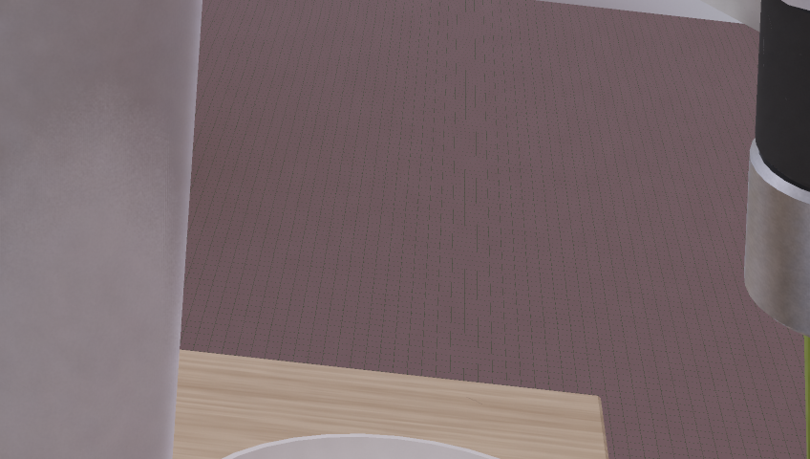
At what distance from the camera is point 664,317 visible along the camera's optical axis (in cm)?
353.8

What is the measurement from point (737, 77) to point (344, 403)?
13.013 ft

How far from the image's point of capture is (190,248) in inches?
141.68

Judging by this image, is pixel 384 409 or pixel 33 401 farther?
pixel 384 409

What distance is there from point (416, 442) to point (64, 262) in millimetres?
492

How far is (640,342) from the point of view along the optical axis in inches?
135.05

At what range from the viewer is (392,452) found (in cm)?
92.7

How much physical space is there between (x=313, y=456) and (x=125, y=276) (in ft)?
1.533

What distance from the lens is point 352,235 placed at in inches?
147.00

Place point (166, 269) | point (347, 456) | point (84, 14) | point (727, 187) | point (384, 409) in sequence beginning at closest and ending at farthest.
point (84, 14), point (166, 269), point (347, 456), point (384, 409), point (727, 187)

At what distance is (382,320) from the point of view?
133.88 inches

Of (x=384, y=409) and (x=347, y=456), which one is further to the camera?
(x=384, y=409)

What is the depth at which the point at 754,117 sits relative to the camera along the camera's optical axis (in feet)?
15.278

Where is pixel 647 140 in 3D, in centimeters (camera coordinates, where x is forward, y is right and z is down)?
(442.3, 49.5, -18.3)

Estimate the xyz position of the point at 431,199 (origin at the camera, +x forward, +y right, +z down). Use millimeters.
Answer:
(3949, 48, -55)

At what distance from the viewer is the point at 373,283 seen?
11.616 ft

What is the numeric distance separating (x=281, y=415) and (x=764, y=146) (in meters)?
0.462

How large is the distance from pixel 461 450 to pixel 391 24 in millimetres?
4155

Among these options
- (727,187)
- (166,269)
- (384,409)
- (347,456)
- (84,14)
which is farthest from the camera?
(727,187)

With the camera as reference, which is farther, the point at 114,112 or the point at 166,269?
the point at 166,269

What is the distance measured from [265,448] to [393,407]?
0.564ft

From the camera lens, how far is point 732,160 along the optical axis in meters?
4.359

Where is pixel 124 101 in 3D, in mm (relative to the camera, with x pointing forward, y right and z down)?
(443, -57, -26)
